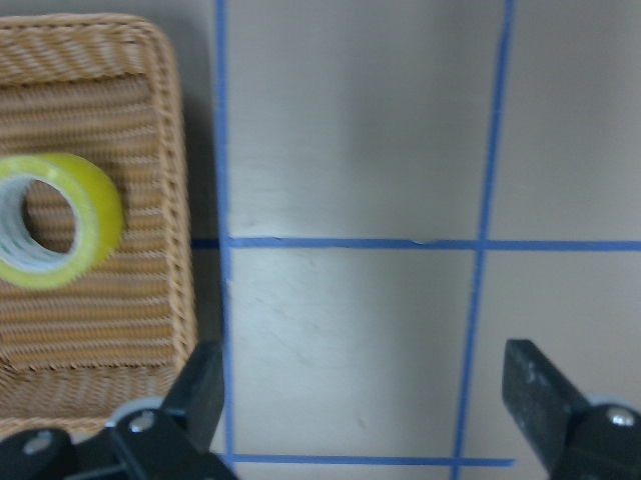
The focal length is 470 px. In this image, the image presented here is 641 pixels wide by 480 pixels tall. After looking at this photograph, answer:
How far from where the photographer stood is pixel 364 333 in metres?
0.458

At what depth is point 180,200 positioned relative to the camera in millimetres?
365

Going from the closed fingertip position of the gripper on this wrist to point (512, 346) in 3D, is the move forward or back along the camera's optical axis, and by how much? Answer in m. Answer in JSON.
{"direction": "back", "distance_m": 0.021}

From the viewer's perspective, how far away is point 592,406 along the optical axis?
107mm

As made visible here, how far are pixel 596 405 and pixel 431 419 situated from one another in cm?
40.6

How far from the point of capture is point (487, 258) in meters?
0.439

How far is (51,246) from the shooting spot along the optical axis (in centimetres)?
43.1

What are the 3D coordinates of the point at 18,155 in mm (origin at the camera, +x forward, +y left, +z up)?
(415, 276, 74)

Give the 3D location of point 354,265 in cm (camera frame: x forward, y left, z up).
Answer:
(44.1, -2.4, -2.5)

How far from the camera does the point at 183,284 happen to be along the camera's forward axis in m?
0.379

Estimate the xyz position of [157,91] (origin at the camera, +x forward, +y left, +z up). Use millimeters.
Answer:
(348, 127, 110)

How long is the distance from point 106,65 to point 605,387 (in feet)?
1.805

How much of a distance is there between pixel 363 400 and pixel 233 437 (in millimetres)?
140

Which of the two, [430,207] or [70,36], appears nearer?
[70,36]

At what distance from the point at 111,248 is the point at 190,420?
336 mm

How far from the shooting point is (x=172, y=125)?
0.350m

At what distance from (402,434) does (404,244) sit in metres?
0.203

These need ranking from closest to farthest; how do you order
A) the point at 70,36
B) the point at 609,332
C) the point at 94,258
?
the point at 70,36 → the point at 94,258 → the point at 609,332

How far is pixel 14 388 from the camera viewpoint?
438 mm

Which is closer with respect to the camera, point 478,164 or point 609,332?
point 478,164

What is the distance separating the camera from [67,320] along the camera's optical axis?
43.4cm

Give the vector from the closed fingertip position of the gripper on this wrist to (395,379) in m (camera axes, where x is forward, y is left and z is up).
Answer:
(0.310, -0.055, -0.103)

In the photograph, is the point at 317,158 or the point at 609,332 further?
the point at 609,332

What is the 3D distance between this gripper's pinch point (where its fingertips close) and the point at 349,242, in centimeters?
28.0

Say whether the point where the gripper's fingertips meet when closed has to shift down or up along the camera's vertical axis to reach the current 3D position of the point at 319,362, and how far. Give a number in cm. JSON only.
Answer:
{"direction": "down", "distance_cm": 8.5}

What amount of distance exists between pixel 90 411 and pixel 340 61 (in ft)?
1.238

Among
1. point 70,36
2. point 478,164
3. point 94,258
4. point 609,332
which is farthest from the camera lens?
point 609,332
